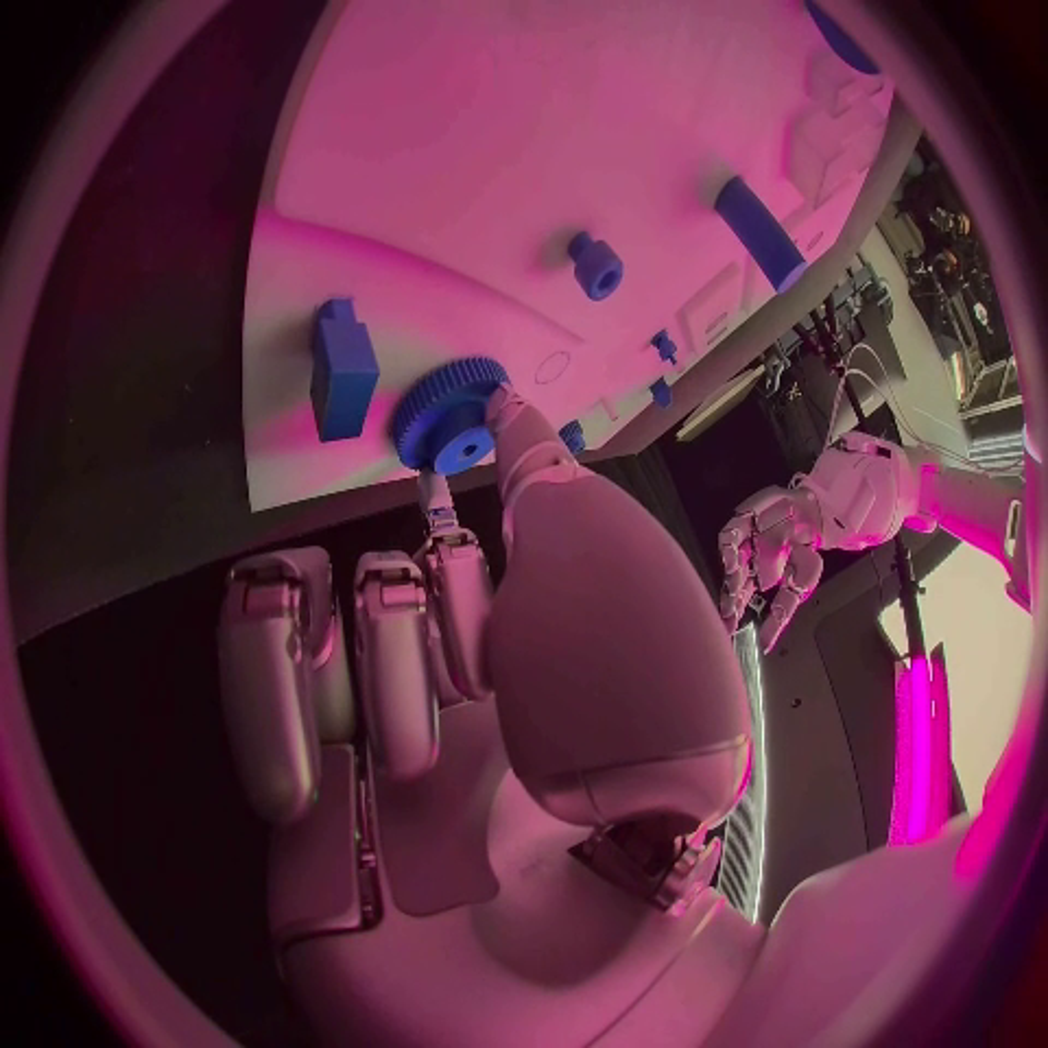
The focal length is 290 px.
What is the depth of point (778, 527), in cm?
23.6
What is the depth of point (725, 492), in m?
2.008
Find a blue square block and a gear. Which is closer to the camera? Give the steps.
Blue square block: pixel (341, 365), depth ≈ 5.8 cm
Gear: pixel (453, 413), depth ≈ 12.0 cm
Compare the depths: 5.8 < 12.0
Answer: blue square block
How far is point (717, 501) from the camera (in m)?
2.056
